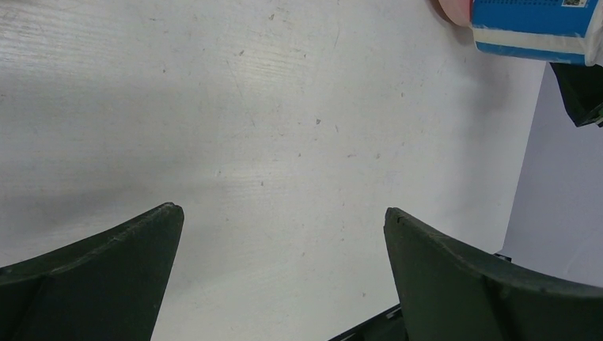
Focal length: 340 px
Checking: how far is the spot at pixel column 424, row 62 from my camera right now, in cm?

Approximately 36.2 cm

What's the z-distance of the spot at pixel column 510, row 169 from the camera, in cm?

Approximately 63.0 cm

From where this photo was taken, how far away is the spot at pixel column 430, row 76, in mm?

Approximately 376 mm

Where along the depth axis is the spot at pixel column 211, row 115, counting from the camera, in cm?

Approximately 21.3 cm

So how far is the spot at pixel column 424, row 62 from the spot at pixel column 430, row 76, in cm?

Approximately 2.2 cm

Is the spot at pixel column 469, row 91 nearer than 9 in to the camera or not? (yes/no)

No

